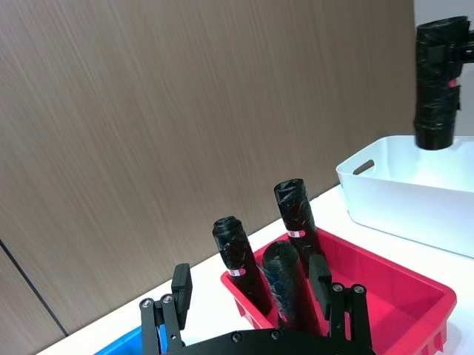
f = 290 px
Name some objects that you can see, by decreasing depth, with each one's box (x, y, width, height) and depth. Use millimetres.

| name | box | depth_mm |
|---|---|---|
| white plastic bin | [336, 136, 138, 121] | 447 |
| red plastic bin | [221, 229, 235, 126] | 351 |

